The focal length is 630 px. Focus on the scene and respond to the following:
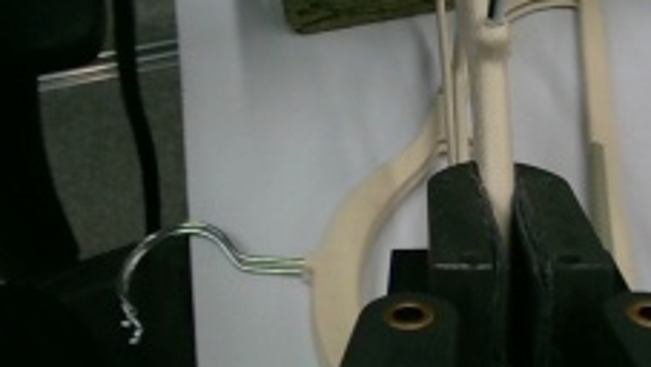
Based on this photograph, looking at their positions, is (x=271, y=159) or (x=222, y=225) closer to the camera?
(x=222, y=225)

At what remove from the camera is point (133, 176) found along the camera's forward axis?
1.207 metres

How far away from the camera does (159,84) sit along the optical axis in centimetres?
133.4

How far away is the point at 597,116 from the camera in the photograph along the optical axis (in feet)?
0.964

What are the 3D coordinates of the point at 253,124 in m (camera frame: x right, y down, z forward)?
(-0.035, -0.030, 0.328)

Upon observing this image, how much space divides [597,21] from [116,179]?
3.357 ft

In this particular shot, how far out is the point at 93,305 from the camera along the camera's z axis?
419 millimetres

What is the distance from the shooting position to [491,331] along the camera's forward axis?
7.9 centimetres

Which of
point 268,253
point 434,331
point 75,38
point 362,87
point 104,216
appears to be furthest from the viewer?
point 104,216

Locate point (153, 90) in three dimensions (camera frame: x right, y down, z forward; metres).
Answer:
(-0.336, -0.188, 1.329)

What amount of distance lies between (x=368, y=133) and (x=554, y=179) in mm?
207

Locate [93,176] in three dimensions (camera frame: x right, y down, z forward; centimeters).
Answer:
(-41.2, -1.4, 122.4)

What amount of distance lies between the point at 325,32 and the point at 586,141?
0.536 feet

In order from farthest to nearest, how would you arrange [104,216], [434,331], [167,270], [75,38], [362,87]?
[104,216]
[75,38]
[362,87]
[167,270]
[434,331]

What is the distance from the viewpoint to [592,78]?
12.18 inches

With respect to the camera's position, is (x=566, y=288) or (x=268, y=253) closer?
(x=566, y=288)

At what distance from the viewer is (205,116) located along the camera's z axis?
338 mm

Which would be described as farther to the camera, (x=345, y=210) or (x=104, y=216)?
(x=104, y=216)

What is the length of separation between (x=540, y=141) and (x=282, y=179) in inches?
4.98

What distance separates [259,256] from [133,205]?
0.942 m

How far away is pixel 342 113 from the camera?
0.325 metres

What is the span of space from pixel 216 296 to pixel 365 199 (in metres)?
0.075

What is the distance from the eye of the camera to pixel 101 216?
116.4 cm
